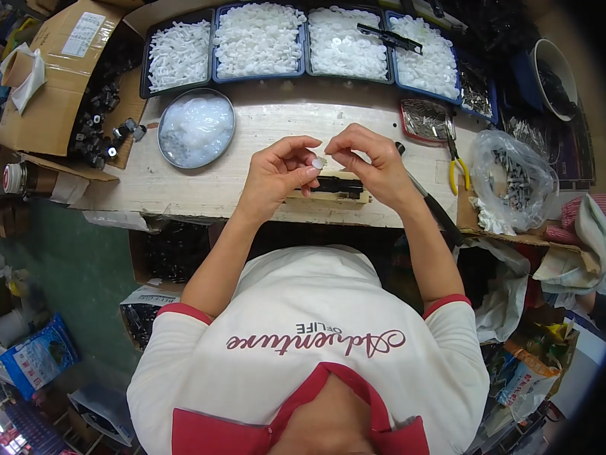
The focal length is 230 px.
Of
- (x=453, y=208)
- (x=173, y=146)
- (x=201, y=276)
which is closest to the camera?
(x=201, y=276)

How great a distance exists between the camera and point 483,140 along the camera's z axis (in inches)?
12.50

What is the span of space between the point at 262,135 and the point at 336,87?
0.155m

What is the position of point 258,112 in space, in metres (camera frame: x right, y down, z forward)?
(-0.071, -0.191, 0.352)

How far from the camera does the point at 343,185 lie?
350 mm

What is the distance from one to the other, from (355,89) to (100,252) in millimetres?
1534

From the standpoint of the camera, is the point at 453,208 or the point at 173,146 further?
the point at 453,208

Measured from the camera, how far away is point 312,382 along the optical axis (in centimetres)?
17.3

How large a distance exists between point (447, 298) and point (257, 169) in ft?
1.037

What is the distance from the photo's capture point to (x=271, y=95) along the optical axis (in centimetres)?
35.2

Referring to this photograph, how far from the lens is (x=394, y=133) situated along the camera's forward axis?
1.191 ft

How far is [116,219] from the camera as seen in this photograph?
35.8 cm

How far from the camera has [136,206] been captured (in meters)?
0.358

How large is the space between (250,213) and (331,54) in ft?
0.923

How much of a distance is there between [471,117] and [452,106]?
0.057m

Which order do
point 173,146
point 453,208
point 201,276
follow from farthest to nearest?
point 453,208
point 173,146
point 201,276

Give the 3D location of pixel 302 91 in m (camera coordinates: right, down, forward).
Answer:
(0.006, -0.231, 0.351)

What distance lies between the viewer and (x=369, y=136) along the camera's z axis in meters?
0.228

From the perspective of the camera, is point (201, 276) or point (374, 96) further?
point (374, 96)

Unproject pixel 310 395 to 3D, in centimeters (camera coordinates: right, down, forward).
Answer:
(1.1, 14.3, 16.2)

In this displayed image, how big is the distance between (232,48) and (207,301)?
1.275 ft

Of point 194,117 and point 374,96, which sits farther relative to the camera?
point 374,96

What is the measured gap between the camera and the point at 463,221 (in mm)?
385
